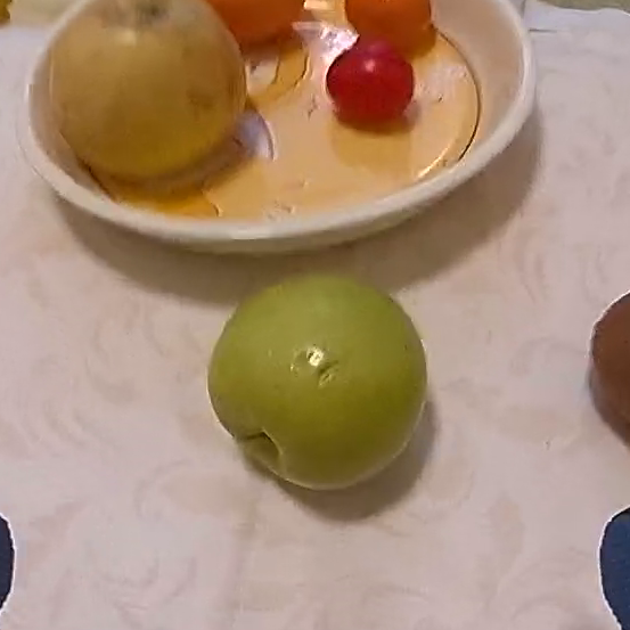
distance camera to the small red fruit located at (368, 80): 24.5cm
distance camera to the green apple located at (317, 373): 15.8cm
estimated width of the small red fruit located at (368, 80): 3.2cm
